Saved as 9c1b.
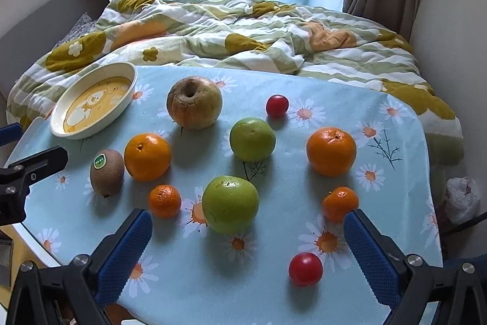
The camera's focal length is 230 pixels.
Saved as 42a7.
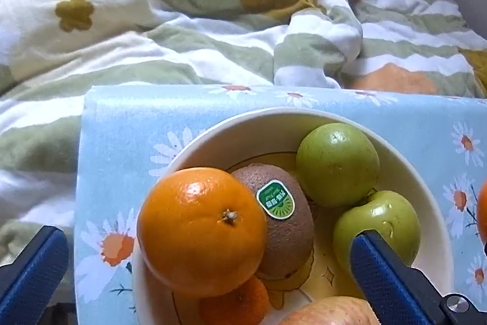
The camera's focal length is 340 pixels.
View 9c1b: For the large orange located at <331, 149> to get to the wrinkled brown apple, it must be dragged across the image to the left.
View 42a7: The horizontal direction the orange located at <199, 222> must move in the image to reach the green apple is right.
